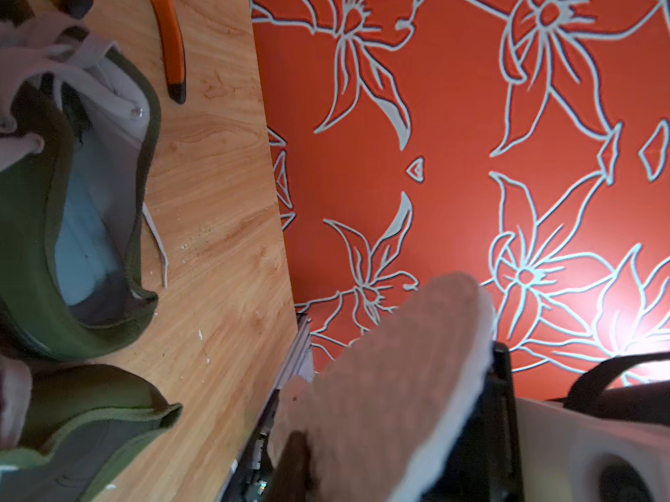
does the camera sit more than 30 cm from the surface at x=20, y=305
No.
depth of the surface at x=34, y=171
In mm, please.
About 142 mm from the camera.
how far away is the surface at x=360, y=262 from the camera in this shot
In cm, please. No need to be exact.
I'd estimate 71 cm.
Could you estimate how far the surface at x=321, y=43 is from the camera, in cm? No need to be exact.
It's about 60 cm away.
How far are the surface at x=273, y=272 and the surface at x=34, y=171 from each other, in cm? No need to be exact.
I'd say 45 cm.
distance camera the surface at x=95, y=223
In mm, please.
It's 215 mm away.
